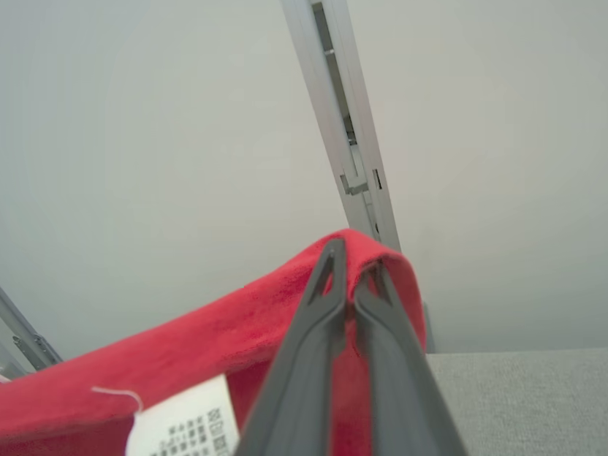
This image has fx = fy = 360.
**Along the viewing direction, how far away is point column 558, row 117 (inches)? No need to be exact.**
Depth: 18 inches.

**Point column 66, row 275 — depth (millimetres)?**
Approximately 934 millimetres.

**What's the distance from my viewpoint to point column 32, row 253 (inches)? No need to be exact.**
Roughly 36 inches.

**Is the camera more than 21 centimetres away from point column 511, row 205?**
yes

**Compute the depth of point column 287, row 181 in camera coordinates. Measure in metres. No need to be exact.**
0.62 metres or so.

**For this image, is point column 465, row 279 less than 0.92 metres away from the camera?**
yes

